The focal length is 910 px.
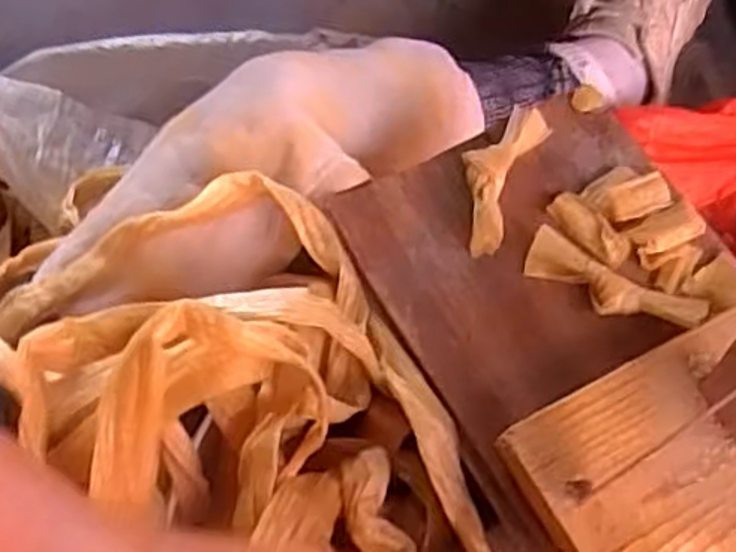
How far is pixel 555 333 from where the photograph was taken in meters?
0.411

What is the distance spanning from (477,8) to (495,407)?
679 millimetres

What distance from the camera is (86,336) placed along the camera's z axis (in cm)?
40.1

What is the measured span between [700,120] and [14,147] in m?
0.520

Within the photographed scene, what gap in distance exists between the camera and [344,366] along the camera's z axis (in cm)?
41.9

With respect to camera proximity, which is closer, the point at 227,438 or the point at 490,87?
the point at 227,438

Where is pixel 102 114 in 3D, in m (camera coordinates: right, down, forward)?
(-0.230, -0.140, 0.810)

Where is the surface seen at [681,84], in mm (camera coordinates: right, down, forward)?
(317, -194, 900)

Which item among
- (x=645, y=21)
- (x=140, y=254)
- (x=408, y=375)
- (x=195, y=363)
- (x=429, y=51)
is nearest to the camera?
(x=195, y=363)

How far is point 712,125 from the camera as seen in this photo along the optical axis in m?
0.739

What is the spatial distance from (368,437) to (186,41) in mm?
451

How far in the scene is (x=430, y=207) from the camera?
1.452 feet

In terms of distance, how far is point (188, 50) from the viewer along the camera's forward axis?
762 millimetres

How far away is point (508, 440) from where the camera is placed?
14.53 inches

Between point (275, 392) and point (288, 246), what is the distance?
0.299 ft

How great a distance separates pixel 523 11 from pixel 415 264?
2.037 feet

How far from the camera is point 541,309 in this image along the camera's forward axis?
418mm

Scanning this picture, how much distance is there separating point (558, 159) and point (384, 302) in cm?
11.9

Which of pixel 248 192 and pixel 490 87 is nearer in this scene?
pixel 248 192

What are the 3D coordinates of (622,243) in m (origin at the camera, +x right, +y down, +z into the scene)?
(0.121, -0.015, 0.425)

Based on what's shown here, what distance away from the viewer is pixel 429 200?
44.4 cm

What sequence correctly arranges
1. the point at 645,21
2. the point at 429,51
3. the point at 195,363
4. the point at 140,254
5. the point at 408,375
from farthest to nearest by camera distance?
the point at 645,21, the point at 429,51, the point at 140,254, the point at 408,375, the point at 195,363

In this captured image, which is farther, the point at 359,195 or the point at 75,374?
the point at 359,195
